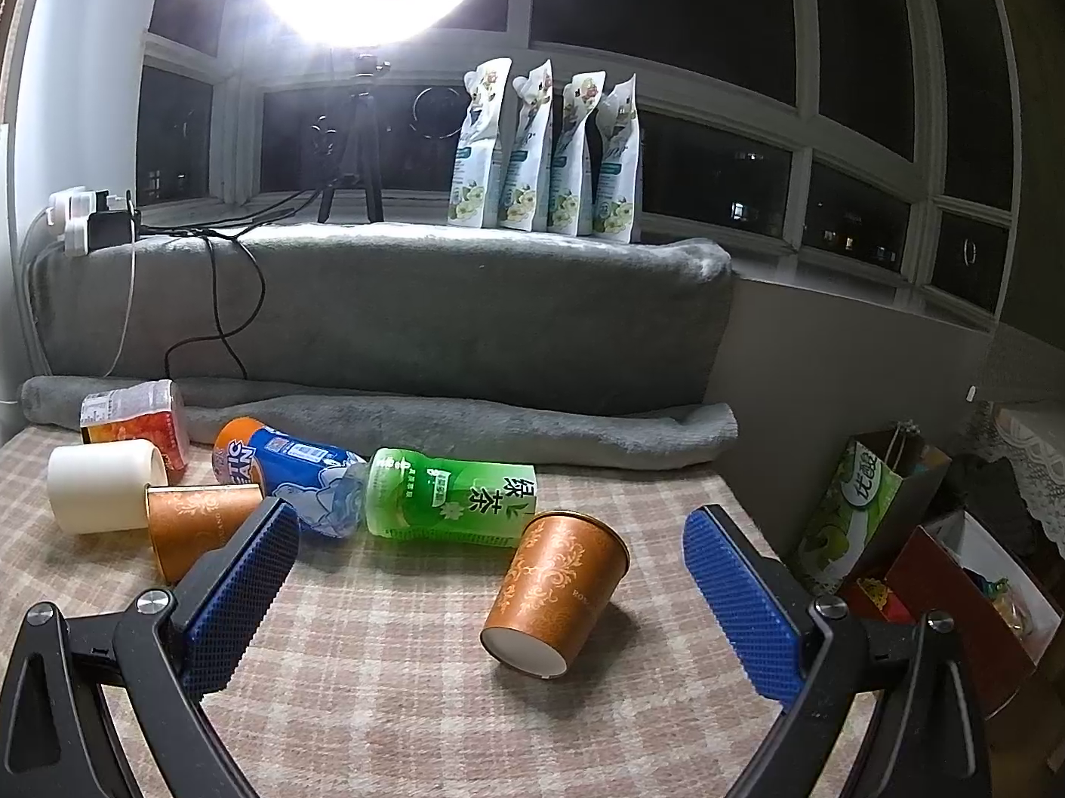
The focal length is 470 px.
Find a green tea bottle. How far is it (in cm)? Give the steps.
Pixel: (455, 501)
Edge pixels: (445, 541), (456, 460)
Size in the image = √((456 - 445)² + (541 - 460)²) = 82 px
True size ≈ 5.6 cm
Distance from the camera = focal length · true size / size in the image = 470 · 5.6 / 82 = 32.1 cm
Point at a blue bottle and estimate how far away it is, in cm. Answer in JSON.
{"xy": [293, 474], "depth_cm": 29.3}
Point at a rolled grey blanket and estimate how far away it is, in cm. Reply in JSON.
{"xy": [410, 418], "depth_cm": 40.7}
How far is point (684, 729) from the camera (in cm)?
18.0
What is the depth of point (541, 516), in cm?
27.3
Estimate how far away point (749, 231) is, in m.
1.171
